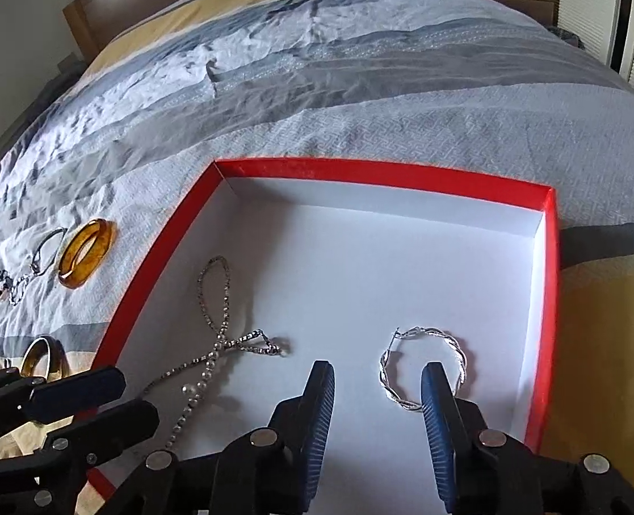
- Is the point at x=185, y=133 set back farther from the camera than the point at x=584, y=229? Return a boolean.
- True
- Estimate the camera's range to the point at x=235, y=83.
- Somewhere near 0.427 m.
- Along the viewing direction, how far away is the point at x=473, y=178?
- Estimated at 0.153 m.
- The point at x=120, y=325 vs the point at x=499, y=67: is the first one farther from the camera? Return a boolean.
- False
- Compute the depth of the point at x=118, y=254 in camera coordinates.
- The point at x=118, y=254 sits about 0.264 m away.
- How much is the distance from the point at x=584, y=229 to the point at x=473, y=178?
- Roughly 0.077 m in a straight line.
